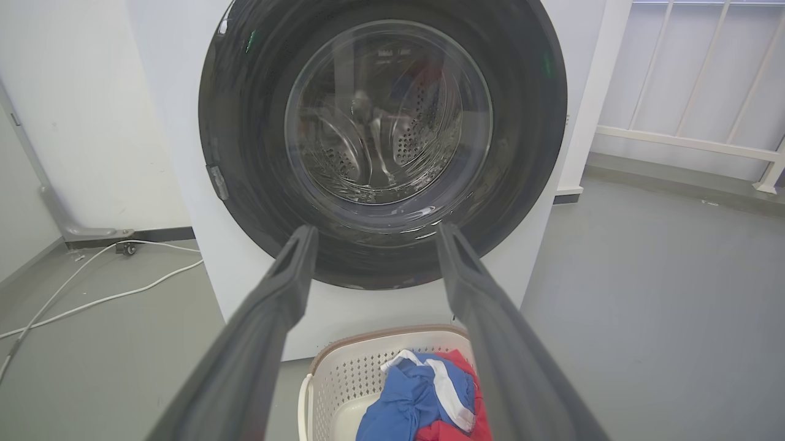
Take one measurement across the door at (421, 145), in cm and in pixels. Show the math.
Real size ≈ 48.8 cm
Edges: (202, 145), (559, 145)
Apparent size = 559 - 202 = 357 px
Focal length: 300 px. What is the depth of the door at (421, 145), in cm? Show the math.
Distance = focal length · real size / apparent size = 300 · 48.8 / 357 = 41.0 cm
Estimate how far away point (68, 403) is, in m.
0.56
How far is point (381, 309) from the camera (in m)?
0.60
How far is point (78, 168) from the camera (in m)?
0.90
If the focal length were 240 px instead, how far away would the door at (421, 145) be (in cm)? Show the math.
Distance = focal length · real size / apparent size = 240 · 48.8 / 357 = 32.8 cm
